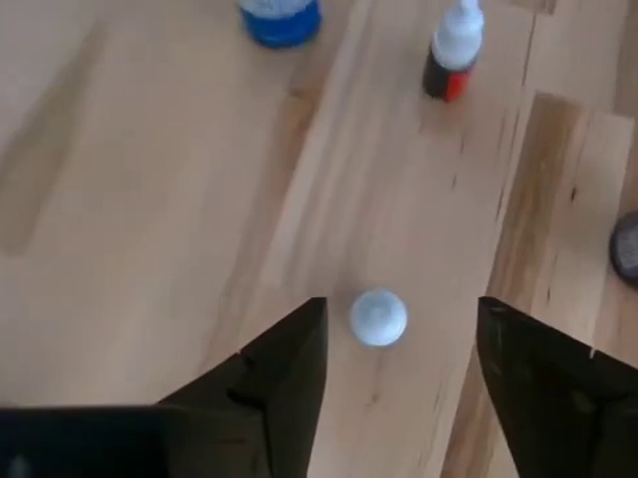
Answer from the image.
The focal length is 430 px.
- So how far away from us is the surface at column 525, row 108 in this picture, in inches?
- It's 6.9 in away.
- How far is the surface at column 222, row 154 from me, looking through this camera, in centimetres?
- About 18.6 cm.
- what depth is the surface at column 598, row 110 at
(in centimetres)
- Estimated at 17.3 cm.
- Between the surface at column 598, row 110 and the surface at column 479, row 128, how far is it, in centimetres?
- Just about 5.3 cm.
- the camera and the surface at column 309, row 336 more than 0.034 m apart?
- yes
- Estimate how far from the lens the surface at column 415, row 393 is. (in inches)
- Around 6.3 in.
